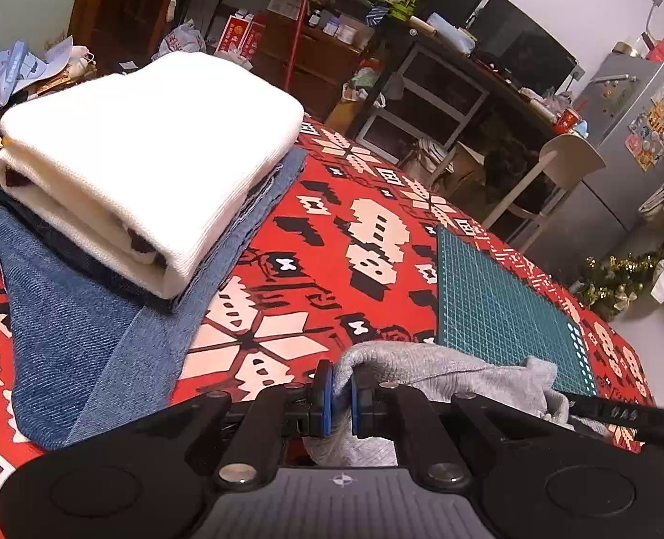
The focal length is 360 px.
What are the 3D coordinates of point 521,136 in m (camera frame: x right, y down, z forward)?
(0.944, -0.686, 1.510)

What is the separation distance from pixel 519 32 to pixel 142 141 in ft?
6.627

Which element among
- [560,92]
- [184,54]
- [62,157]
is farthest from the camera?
[560,92]

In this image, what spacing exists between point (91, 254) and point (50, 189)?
41 mm

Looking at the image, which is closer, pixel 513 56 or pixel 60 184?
pixel 60 184

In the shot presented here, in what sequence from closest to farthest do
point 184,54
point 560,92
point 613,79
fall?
point 184,54
point 613,79
point 560,92

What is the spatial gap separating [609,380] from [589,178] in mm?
1315

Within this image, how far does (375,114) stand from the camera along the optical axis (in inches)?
69.21

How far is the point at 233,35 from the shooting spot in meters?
1.494

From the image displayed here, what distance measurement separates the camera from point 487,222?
1031 mm

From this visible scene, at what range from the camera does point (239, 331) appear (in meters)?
0.199

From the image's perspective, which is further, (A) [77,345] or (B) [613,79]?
(B) [613,79]

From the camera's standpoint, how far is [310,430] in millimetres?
97

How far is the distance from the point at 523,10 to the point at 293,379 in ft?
6.906

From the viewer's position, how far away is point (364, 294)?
273 mm

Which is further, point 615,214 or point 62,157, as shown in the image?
point 615,214

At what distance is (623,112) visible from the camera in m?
1.063

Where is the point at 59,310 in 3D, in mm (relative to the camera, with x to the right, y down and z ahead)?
(-129, 17, 130)

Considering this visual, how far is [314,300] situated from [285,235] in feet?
0.205

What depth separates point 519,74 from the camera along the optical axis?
1.526m

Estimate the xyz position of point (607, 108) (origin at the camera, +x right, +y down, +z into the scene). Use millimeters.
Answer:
(1319, -813, 1194)

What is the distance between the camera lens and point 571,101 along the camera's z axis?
4.879ft

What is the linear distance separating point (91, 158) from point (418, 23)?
1.463 m
